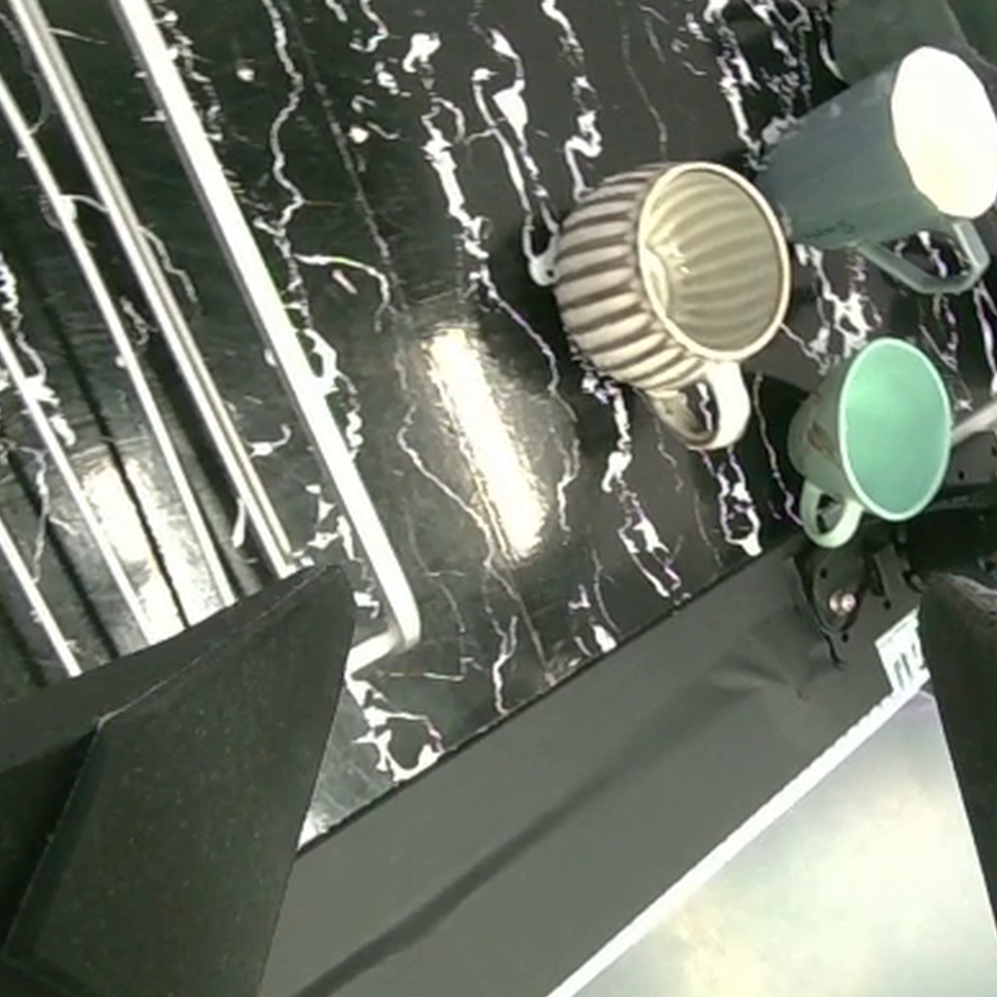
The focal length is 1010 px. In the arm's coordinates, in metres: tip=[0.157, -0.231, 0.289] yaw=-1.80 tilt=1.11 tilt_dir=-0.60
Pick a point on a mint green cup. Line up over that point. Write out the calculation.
Mint green cup: pixel (869, 440)
Where the gripper would land: (187, 580)
Gap right in the image: about 0.333 m
Gap up in the image: about 0.082 m
Image right, in the arm's axes = (cos(yaw), sin(yaw)) = (cos(-1.80), sin(-1.80)) = (-0.227, -0.974)
Image up, in the arm's axes = (-sin(yaw), cos(yaw)) = (0.974, -0.227)
Move = gap right * image right + gap up * image up = 0.333 * (-0.227, -0.974) + 0.082 * (0.974, -0.227) = (0.004, -0.343) m
New position = tip + move = (0.157, -0.231) + (0.004, -0.343) = (0.161, -0.574) m
Distance to move = sqrt(0.004^2 + (-0.343)^2) = 0.343 m
Lined up before moving (within 0.02 m)? 0.343 >= 0.02, so no
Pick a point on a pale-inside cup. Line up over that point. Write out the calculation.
Pale-inside cup: pixel (949, 142)
Where the gripper would land: (187, 580)
Gap right in the image: about 0.305 m
Gap up in the image: about 0.218 m
Image right, in the arm's axes = (cos(yaw), sin(yaw)) = (cos(-1.80), sin(-1.80)) = (-0.227, -0.974)
Image up, in the arm's axes = (-sin(yaw), cos(yaw)) = (0.974, -0.227)
Move = gap right * image right + gap up * image up = 0.305 * (-0.227, -0.974) + 0.218 * (0.974, -0.227) = (0.143, -0.347) m
New position = tip + move = (0.157, -0.231) + (0.143, -0.347) = (0.300, -0.578) m
Distance to move = sqrt(0.143^2 + (-0.347)^2) = 0.375 m
Lined up before moving (within 0.02 m)? 0.375 >= 0.02, so no
